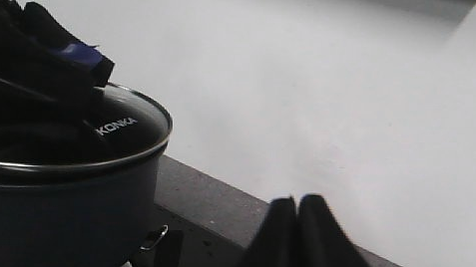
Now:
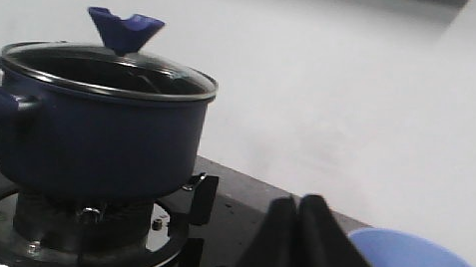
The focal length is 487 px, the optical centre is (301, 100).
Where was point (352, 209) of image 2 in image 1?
[351, 231]
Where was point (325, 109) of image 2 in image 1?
[318, 119]
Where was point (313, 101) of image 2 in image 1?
[305, 109]
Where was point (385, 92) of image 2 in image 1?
[385, 102]
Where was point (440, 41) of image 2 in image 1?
[449, 44]
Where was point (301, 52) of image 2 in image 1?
[289, 53]
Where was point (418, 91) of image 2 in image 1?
[423, 102]
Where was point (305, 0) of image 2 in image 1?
out of view
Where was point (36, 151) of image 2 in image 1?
out of view
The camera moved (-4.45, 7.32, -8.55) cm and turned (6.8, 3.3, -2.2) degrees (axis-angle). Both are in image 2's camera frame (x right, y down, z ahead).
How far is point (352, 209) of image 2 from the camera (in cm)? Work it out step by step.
Same point in image 1: (351, 231)
Lens distortion: small
Without the rotation = (351, 231) rotated by (-6.8, -3.3, 2.2) degrees = (318, 296)
Disparity in y = 296 − 209 = 87 px
Pixels from centre = 296 − 100 = 196 px
Depth = (focal length × move down − pixels from centre × move ahead) ÷ disparity = (487 × 7.32 − 196 × (-8.55)) ÷ 87 = (3564.84 − (-1675.8)) ÷ 87 = 5240.64 ÷ 87 = 60.2 cm
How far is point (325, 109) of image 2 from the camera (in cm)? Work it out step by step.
Same point in image 1: (318, 119)
Lens distortion: small
Without the rotation = (318, 119) rotated by (-6.8, -3.3, 2.2) degrees = (288, 178)
Disparity in y = 178 − 109 = 69 px
Pixels from centre = 178 − 100 = 78 px
Depth = (focal length × move down − pixels from centre × move ahead) ÷ disparity = (487 × 7.32 − 78 × (-8.55)) ÷ 69 = (3564.84 − (-666.9)) ÷ 69 = 4231.74 ÷ 69 = 61.3 cm
